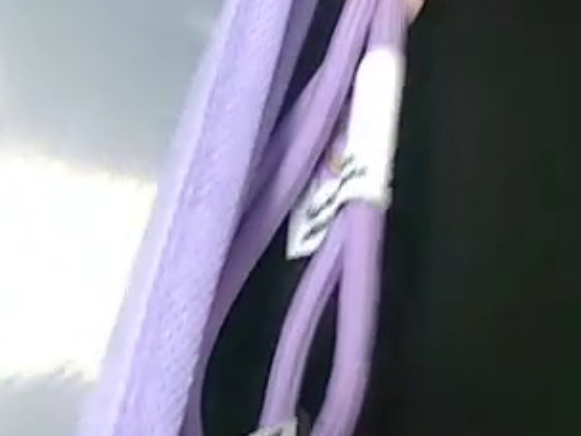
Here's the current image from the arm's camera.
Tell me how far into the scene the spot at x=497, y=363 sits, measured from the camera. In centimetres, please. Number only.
14.4
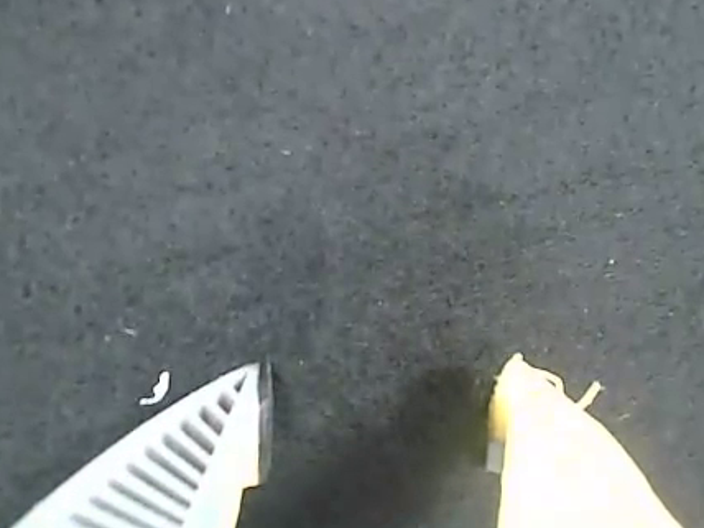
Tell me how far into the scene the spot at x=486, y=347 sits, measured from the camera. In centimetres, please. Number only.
12.9
